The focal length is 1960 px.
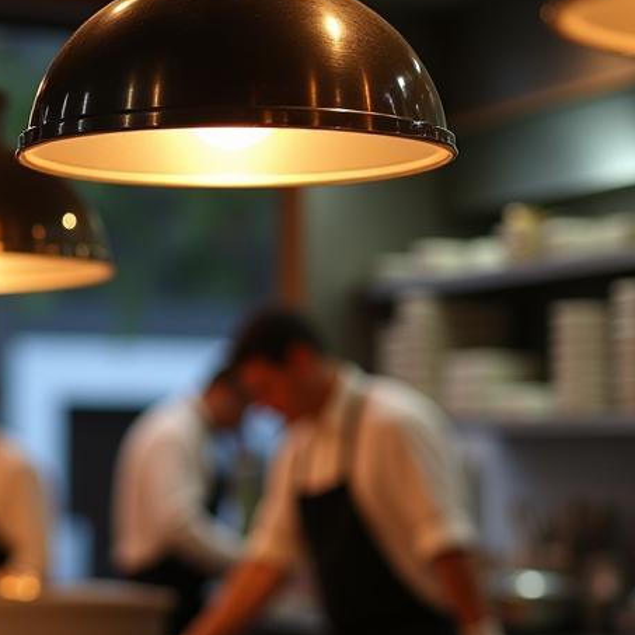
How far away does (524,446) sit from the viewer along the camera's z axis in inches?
261

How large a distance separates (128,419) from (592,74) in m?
4.78

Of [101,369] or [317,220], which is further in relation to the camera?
[101,369]

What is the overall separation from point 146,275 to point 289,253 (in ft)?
7.00

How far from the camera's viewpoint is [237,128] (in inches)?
79.3

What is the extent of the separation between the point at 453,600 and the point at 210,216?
13.8 feet

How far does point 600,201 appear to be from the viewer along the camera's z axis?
644cm

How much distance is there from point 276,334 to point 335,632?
830mm

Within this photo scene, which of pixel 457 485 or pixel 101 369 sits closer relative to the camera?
pixel 457 485

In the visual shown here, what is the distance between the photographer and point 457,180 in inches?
276

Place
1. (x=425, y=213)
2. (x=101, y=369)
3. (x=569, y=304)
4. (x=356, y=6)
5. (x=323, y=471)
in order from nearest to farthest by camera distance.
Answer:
1. (x=356, y=6)
2. (x=323, y=471)
3. (x=569, y=304)
4. (x=425, y=213)
5. (x=101, y=369)

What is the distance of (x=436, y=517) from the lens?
480cm

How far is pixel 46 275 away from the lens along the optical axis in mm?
3063

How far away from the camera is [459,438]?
6.91 m

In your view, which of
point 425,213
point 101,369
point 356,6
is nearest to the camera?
point 356,6

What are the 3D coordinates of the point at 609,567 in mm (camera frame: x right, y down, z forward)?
(860, 734, 5727)

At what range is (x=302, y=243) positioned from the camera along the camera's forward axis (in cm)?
684

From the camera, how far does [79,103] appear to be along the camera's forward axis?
1952 mm

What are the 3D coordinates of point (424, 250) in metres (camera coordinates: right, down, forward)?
(0.36, -0.23, 6.73)

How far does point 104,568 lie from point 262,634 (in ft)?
10.8

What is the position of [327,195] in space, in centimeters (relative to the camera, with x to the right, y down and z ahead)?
(3, -42, 690)

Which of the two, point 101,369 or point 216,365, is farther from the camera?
point 101,369

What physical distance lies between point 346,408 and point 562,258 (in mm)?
1212
